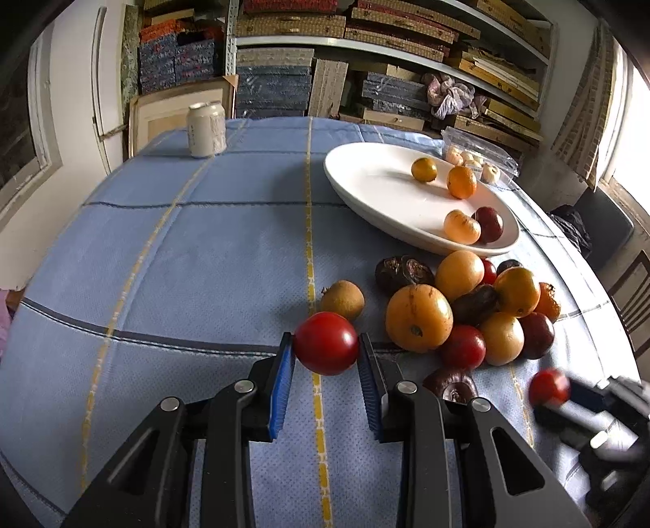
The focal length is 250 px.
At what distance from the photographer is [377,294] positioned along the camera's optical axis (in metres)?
0.188

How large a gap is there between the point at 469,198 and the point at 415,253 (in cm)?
18.4

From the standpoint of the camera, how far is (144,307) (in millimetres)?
154

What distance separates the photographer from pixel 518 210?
1.192 feet

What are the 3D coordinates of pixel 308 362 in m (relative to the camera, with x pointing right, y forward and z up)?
(-0.008, 0.111, -0.040)

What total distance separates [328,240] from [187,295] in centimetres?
13.0

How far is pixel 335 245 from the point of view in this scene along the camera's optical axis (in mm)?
221

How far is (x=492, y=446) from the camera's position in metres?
0.045

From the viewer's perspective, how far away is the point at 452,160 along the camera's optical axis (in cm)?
42.6

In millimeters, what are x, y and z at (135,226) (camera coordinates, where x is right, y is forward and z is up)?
(-208, 209, 55)

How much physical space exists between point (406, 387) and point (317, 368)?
0.047 meters

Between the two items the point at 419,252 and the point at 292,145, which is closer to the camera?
the point at 419,252

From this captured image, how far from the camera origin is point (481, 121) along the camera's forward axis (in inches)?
39.44

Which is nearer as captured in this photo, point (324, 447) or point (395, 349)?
point (324, 447)

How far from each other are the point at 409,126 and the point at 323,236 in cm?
130.5

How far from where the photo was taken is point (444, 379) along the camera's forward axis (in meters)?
0.126

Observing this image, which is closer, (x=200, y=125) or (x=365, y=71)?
(x=200, y=125)

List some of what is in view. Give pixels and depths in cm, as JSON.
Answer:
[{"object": "bench", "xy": [202, 243], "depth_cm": 20.6}, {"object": "big white plate", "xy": [377, 190], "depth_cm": 29.3}, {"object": "red tomato", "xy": [326, 343], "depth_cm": 10.8}, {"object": "white can", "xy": [206, 129], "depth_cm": 30.2}]
